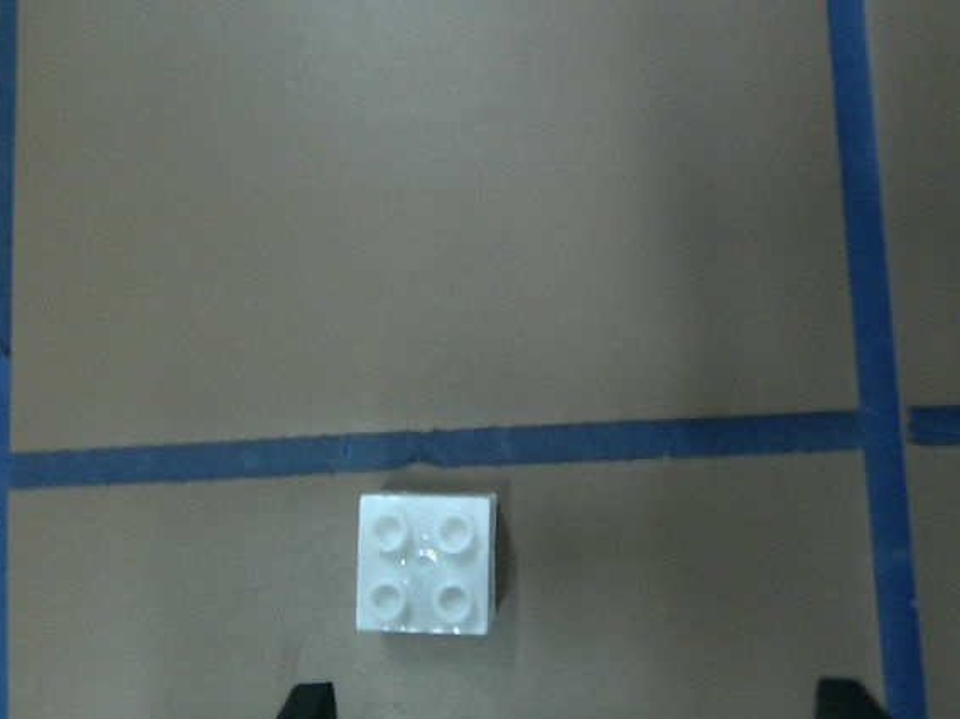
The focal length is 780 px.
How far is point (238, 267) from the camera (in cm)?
22.1
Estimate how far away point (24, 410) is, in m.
0.22
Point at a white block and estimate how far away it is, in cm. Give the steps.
Pixel: (426, 547)
Endpoints: (357, 562), (494, 565)
Size in pixels = √((494 − 357)² + (565 − 562)²) = 137 px
True size ≈ 3.4 cm
Depth = focal length × true size / size in pixels = 780 × 3.4 / 137 = 19.4 cm
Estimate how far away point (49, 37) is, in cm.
23.0
